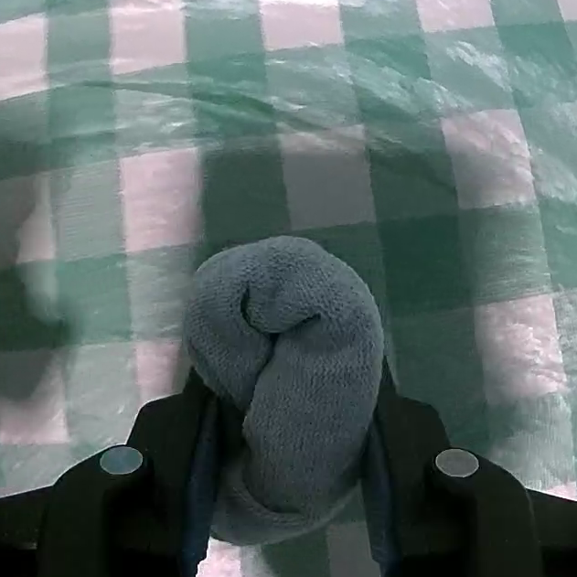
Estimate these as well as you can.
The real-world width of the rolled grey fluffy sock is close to 3 cm.
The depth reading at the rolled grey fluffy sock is 9 cm.
